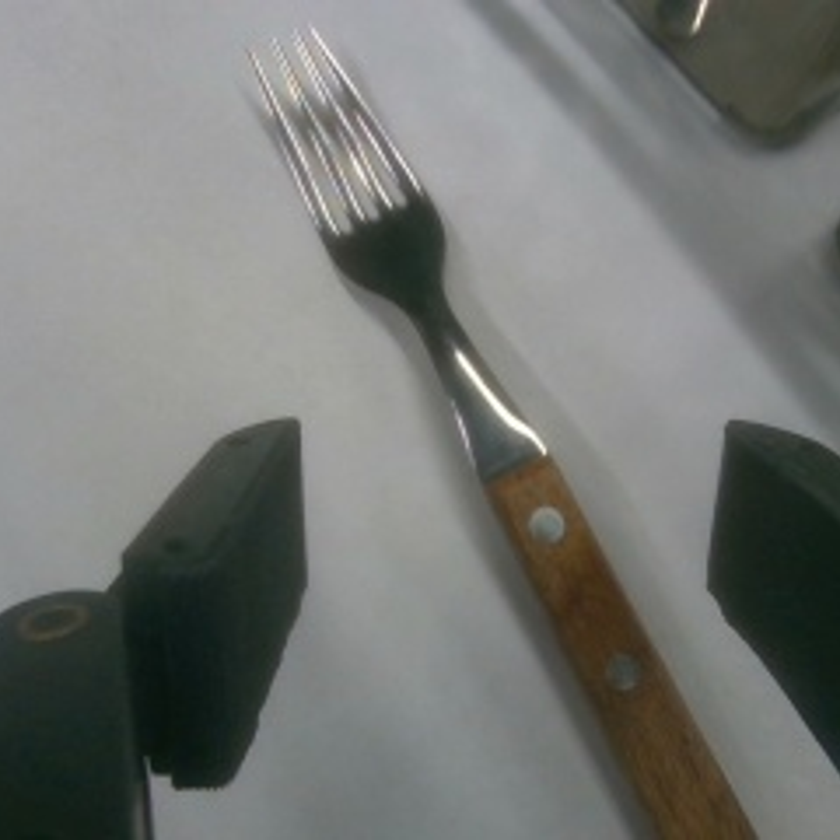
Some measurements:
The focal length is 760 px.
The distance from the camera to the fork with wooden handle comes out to 6.5 in.
